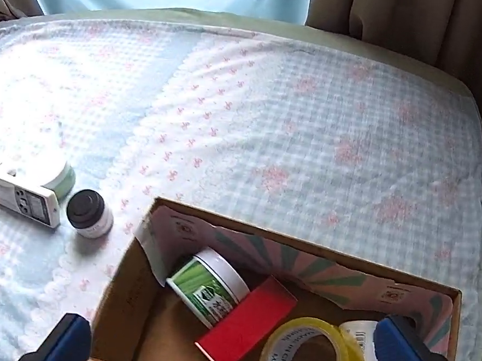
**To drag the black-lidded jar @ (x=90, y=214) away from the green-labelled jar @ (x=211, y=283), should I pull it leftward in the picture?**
Yes

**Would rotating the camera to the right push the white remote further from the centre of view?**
Yes

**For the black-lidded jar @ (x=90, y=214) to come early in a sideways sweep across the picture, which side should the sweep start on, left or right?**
Left

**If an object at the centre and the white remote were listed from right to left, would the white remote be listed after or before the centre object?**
After

